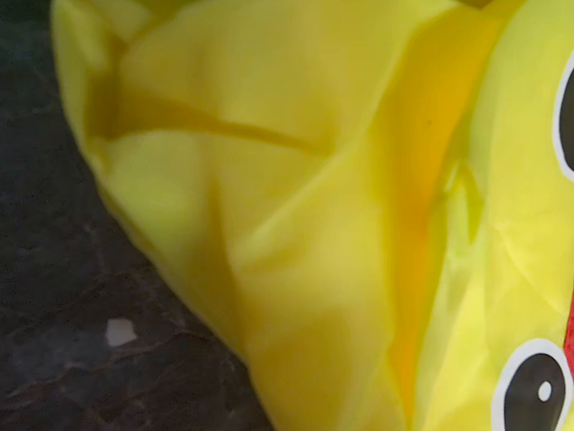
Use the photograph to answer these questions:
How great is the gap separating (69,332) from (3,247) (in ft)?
0.08

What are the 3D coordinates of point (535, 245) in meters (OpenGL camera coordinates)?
(0.084, -0.009, -0.122)

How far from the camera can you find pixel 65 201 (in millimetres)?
113

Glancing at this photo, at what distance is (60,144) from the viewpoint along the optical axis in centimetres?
11.2

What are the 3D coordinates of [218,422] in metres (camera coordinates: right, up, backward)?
(-0.019, -0.058, -0.125)

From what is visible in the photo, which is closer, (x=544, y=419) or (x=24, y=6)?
(x=24, y=6)

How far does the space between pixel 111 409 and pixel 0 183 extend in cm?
5.8

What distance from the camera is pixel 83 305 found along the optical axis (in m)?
0.12

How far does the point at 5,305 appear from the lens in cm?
11.0

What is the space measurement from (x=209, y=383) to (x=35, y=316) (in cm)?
4.5

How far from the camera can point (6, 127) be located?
11.0 centimetres

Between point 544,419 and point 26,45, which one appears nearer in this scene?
point 26,45

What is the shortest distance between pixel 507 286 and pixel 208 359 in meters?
0.10

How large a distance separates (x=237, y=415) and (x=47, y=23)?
0.351 ft

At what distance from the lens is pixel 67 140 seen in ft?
0.37

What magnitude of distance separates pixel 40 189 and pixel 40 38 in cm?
3.3

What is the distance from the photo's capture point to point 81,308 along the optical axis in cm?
11.5

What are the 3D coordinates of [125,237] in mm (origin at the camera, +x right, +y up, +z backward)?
(-40, -6, -117)

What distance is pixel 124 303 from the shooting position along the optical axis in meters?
0.12

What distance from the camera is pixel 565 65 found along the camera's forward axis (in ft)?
0.38
